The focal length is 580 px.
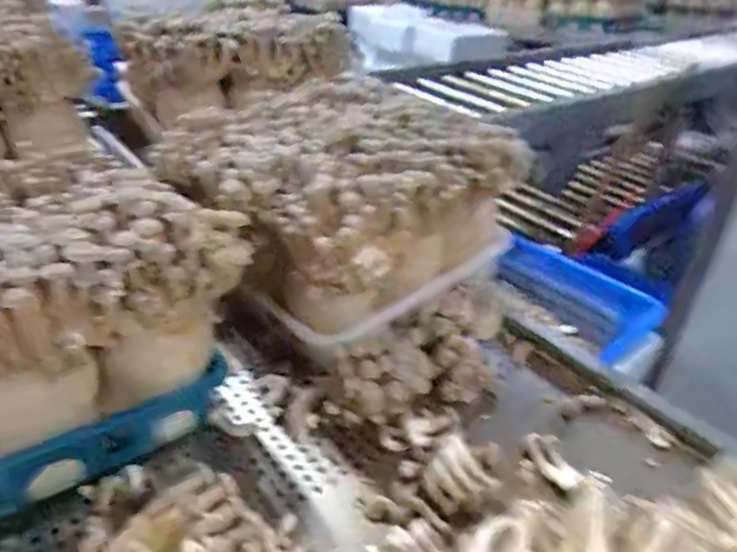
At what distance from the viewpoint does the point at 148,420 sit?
71.8 centimetres

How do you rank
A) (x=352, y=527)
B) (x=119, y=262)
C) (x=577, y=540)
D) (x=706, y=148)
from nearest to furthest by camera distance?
1. (x=577, y=540)
2. (x=119, y=262)
3. (x=352, y=527)
4. (x=706, y=148)

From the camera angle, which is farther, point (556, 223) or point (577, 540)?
point (556, 223)

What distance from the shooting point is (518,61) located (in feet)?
8.046

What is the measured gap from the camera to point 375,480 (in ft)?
2.405

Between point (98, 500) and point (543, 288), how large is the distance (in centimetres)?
127.9

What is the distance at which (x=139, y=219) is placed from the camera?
2.109 feet

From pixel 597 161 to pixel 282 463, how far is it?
205.6 cm

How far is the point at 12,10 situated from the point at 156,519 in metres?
0.927

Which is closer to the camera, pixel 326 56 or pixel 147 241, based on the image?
pixel 147 241

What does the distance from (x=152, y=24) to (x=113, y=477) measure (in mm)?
883

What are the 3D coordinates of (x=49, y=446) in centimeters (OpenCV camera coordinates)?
(-34.8, 18.7, 63.9)

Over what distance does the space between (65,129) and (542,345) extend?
3.480ft

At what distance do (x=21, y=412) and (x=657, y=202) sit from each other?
2542 millimetres

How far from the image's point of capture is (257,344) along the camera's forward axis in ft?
3.047

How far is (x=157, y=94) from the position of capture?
149.7 centimetres

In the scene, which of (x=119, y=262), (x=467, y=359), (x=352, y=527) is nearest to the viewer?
(x=119, y=262)

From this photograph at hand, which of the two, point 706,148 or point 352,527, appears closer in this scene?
point 352,527

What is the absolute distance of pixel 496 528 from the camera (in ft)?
1.666

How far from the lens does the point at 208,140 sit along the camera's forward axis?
102.6cm

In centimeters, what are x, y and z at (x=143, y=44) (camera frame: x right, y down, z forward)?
(-47.2, -48.6, 122.7)

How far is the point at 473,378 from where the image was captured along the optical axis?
2.768 ft

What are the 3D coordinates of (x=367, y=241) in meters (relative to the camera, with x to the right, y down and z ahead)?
(-0.002, -0.045, 0.760)
